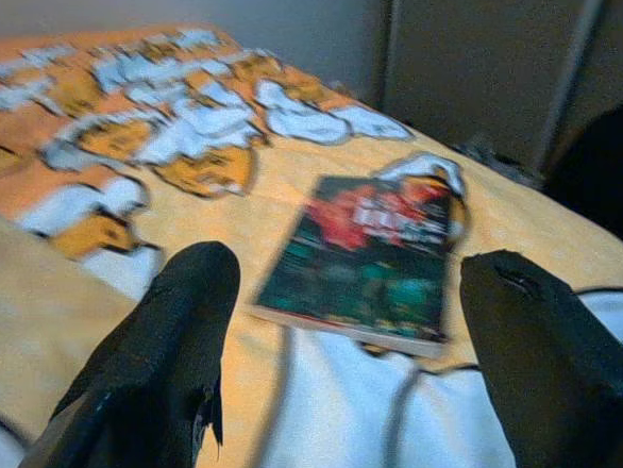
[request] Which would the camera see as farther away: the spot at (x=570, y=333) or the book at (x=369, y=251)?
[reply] the book at (x=369, y=251)
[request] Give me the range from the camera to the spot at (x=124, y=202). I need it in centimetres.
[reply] roughly 41.6 cm
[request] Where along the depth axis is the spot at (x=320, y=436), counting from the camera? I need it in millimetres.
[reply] roughly 224 mm
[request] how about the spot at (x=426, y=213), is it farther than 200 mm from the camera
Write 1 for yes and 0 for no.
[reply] 1
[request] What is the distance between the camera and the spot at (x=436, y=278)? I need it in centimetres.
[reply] roughly 32.5 cm
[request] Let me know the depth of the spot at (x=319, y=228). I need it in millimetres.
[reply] roughly 380 mm
